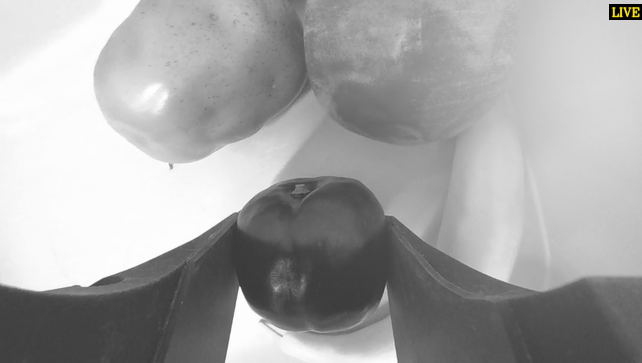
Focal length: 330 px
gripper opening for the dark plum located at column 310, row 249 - 5.1 centimetres.
